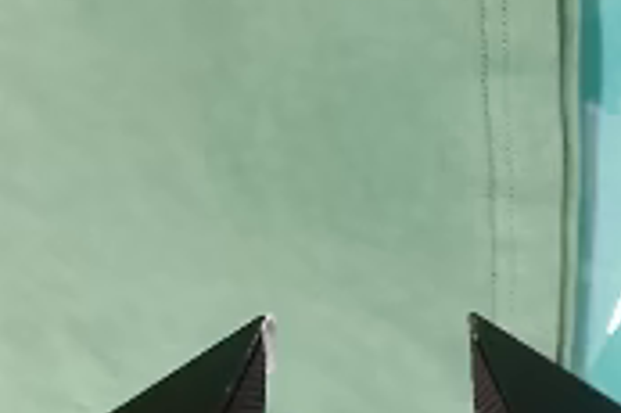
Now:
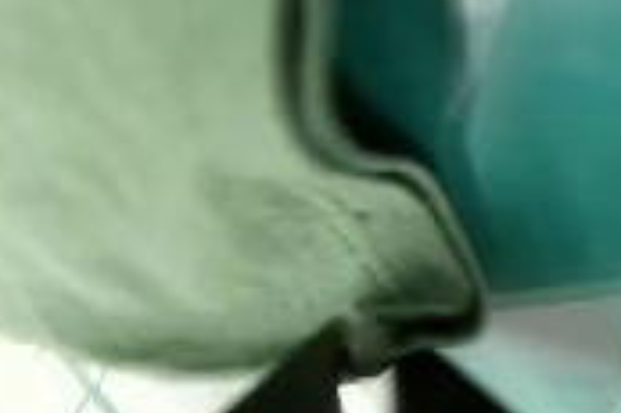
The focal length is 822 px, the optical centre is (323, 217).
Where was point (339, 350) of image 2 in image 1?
on the gripper
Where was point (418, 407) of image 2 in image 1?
on the gripper
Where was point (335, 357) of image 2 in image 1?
on the gripper
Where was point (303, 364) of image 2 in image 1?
on the gripper
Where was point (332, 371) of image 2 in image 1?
on the gripper
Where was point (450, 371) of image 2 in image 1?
on the gripper
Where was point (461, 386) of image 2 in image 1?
on the gripper
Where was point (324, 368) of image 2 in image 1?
on the gripper
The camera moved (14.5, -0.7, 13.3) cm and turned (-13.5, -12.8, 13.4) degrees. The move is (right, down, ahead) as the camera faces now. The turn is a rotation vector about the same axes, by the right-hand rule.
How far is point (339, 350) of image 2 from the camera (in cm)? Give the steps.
Same point in image 1: it moves with the camera, so can't triangulate
Depth ≈ 14.8 cm
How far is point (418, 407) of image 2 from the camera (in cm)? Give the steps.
Same point in image 1: it moves with the camera, so can't triangulate
Depth ≈ 12.9 cm
